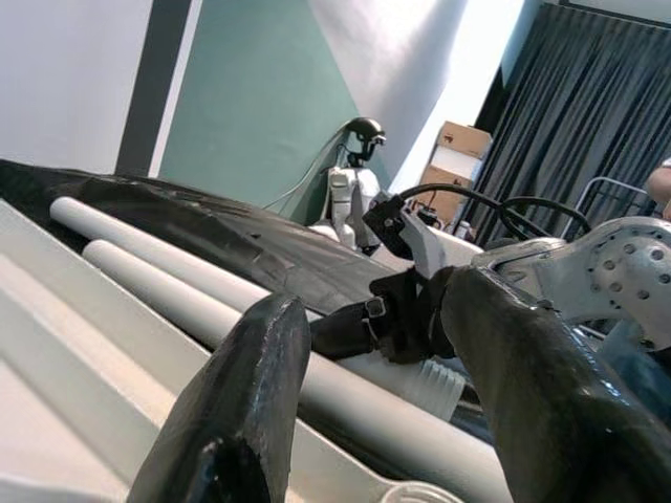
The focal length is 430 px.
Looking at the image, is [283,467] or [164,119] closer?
[283,467]

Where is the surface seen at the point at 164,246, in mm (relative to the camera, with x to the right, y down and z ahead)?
(-158, -3, 374)

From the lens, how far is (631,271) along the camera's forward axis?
234 mm

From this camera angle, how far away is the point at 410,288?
281 mm

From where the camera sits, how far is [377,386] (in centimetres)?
27.5

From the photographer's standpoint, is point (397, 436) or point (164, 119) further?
point (164, 119)

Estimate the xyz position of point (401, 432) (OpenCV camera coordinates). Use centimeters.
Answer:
(3.4, 10.6, 24.7)

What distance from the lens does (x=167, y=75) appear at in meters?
0.768

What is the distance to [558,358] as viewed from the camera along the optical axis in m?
0.064

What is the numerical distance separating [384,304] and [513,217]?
15.7 centimetres

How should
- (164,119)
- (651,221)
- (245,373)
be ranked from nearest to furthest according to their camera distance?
1. (245,373)
2. (651,221)
3. (164,119)

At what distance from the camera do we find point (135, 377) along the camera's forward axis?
22.9 centimetres

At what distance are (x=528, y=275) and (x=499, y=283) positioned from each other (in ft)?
0.621

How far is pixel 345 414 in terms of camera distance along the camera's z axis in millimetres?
255

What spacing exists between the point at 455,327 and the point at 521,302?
2.4cm

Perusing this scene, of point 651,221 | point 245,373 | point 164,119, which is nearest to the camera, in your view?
point 245,373

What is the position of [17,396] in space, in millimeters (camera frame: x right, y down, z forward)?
(-146, 66, 188)

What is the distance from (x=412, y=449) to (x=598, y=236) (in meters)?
0.162

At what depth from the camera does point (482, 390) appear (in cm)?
8.4

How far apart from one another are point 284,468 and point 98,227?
380mm

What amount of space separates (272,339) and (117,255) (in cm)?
31.7

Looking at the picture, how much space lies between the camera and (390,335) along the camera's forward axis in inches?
11.01
